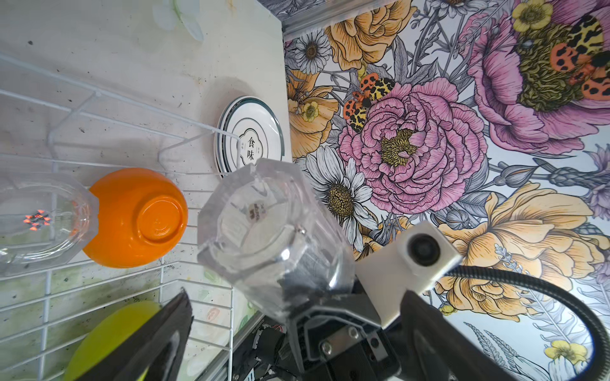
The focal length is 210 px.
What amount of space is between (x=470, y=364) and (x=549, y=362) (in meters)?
0.81

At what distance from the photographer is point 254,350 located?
1.642ft

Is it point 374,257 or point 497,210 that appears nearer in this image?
point 374,257

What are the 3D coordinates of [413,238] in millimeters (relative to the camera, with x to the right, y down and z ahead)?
(90, 40, 166)

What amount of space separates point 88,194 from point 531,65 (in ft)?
2.47

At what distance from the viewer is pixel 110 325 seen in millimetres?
236

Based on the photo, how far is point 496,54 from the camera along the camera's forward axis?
1.545 feet

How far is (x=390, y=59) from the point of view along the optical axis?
1.868 ft

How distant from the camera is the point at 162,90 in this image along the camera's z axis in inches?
12.96

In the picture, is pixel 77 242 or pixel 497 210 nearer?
pixel 77 242

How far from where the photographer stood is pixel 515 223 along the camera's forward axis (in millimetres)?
505

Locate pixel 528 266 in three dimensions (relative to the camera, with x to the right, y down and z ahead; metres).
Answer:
(0.550, 0.184, 0.508)

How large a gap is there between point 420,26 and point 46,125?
2.337ft

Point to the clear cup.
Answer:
[264, 230]

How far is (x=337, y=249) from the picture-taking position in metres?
0.12

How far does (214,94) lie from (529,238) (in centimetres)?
76.0

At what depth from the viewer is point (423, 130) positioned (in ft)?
1.84

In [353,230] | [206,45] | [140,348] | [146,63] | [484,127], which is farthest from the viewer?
[353,230]
